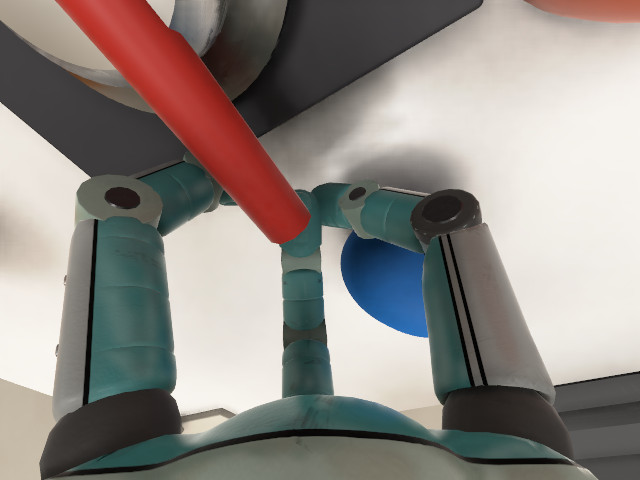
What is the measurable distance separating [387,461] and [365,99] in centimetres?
13.4

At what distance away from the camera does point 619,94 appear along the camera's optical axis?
0.127 meters

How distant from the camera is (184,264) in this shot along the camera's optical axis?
0.203 metres

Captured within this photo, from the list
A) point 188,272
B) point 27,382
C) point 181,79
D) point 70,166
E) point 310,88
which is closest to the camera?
point 181,79

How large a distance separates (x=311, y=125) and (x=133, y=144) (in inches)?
2.92

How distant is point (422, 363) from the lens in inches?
11.59

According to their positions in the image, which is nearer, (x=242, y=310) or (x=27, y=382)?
(x=242, y=310)

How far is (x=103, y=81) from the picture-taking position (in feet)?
0.227

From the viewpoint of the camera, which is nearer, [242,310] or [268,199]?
[268,199]

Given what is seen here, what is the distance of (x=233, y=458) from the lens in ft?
0.086

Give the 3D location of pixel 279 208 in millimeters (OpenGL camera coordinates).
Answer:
(-11, 9, -82)

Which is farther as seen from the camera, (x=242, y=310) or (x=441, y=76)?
(x=242, y=310)

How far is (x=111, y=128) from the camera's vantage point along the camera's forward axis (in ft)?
0.345

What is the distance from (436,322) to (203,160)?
0.217 ft

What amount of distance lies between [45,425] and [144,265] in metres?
1.553

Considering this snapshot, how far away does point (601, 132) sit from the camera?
13.8 cm

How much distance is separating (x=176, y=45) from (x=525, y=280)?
241 millimetres

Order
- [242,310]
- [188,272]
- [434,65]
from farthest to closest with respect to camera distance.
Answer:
1. [242,310]
2. [188,272]
3. [434,65]

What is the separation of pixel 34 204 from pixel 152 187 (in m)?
0.154

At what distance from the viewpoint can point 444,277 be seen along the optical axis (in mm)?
65

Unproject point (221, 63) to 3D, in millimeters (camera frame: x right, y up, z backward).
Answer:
(-27, 48, -80)

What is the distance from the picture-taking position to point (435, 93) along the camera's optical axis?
12.8 cm

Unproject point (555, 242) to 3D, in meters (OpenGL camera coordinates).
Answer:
(0.149, -0.002, -0.185)
